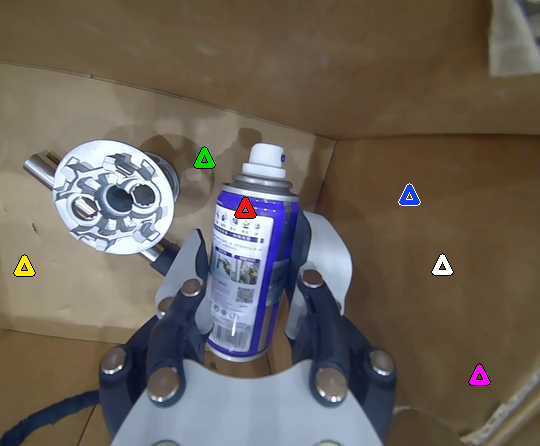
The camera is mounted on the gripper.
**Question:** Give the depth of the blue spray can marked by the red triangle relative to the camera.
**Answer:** I'd estimate 10.3 centimeters.

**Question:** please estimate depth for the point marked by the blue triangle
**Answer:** Somewhere near 10.4 centimeters.

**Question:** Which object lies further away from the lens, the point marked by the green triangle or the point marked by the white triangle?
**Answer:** The point marked by the green triangle is further away.

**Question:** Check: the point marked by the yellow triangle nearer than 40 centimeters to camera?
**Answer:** yes

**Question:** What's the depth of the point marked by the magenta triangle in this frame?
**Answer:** The point marked by the magenta triangle sits about 6.7 centimeters away.

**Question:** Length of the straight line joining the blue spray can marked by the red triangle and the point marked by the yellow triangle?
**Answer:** It's about 18.7 centimeters.

